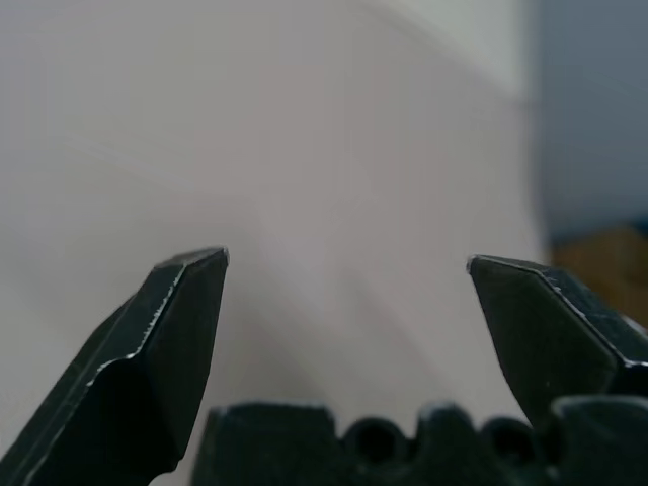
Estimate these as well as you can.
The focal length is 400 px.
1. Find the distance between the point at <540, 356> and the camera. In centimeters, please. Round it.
7 cm.
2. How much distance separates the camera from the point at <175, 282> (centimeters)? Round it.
Around 7 cm.
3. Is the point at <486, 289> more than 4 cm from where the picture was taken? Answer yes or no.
yes
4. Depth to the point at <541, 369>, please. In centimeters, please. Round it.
That's 7 cm.
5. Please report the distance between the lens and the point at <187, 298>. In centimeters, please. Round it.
It's roughly 7 cm from the lens.
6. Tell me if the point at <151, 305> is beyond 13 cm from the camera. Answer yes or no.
no
